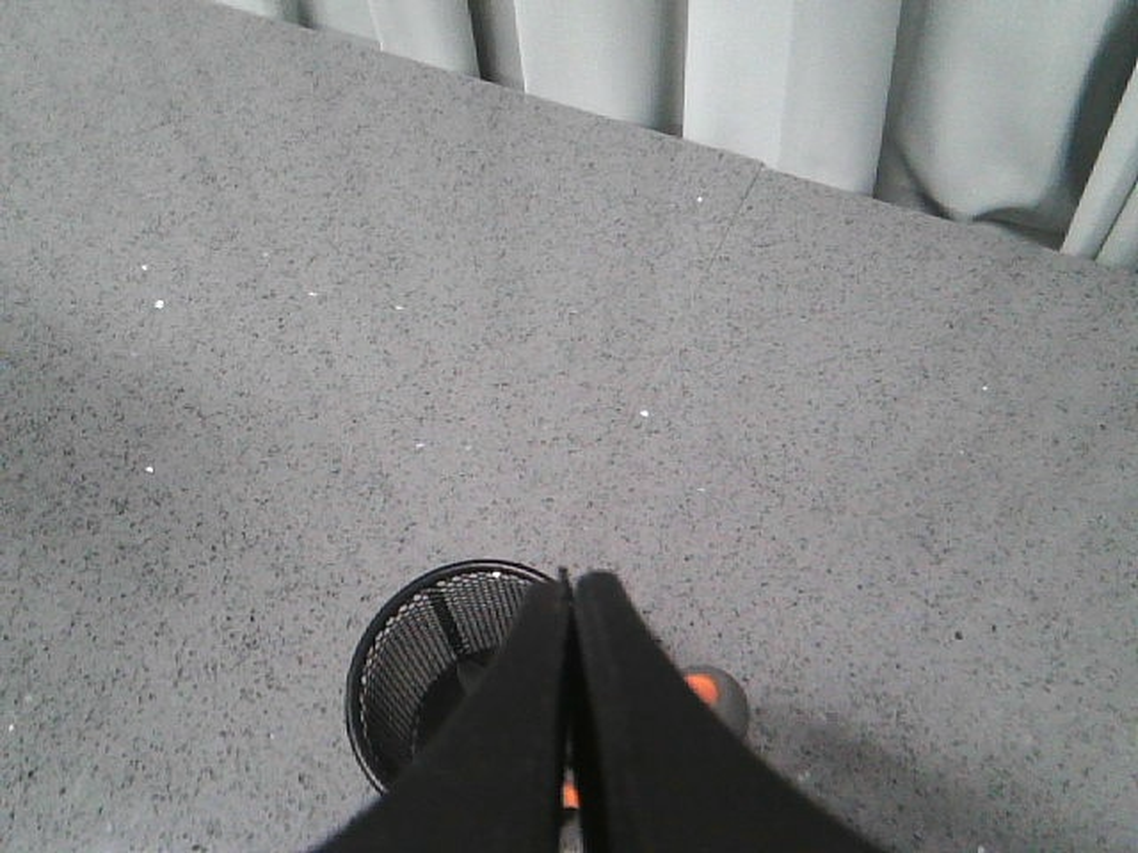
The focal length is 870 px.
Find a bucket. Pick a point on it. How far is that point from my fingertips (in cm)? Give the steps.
Where the fingertips would meet: at (580, 644), depth ≈ 11.7 cm
Bucket: at (429, 672), depth ≈ 37.6 cm
Ahead = object depth - fingertip depth = 37.6 - 11.7 = 25.9 cm
Right of the fingertips ≈ -6.4 cm
Down from the fingertips ≈ 8.2 cm
Distance = √(ahead² + right² + down²) = √(25.9² + (-6.4)² + 8.2²) = 27.9 cm
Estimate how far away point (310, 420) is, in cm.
46.6
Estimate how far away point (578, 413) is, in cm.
46.6
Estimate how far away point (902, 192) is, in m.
0.570
